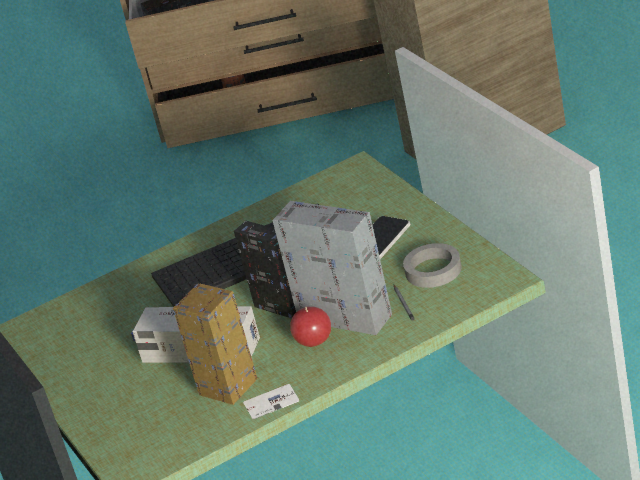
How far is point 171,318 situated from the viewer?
3.18m

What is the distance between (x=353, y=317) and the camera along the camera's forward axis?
3.14 m

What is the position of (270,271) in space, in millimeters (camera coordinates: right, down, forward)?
(-88, 56, 3187)

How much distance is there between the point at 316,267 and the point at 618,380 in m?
0.66

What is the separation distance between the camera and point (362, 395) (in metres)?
4.01

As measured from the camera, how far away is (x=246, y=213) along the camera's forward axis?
11.658 feet

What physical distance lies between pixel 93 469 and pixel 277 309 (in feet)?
1.54

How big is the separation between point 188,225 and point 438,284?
1629 mm

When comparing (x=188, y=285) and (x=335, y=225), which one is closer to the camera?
(x=335, y=225)

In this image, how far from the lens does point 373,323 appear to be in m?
3.12

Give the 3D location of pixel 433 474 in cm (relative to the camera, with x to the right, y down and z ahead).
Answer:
(23.8, 49.1, 374.3)

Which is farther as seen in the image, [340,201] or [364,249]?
[340,201]

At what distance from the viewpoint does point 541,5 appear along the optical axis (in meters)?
4.56

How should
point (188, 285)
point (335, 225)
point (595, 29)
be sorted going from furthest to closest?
point (595, 29)
point (188, 285)
point (335, 225)

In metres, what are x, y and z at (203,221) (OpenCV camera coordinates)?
(-0.309, -0.049, 4.745)

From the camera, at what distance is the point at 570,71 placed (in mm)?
5009

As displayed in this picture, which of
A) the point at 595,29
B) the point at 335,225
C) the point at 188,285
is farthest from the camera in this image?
the point at 595,29

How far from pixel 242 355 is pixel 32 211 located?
2.05 metres

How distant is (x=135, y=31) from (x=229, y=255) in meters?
1.49

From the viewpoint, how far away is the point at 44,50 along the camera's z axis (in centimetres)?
579.8

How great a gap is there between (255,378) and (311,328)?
130mm

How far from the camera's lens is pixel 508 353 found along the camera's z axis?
12.372 ft
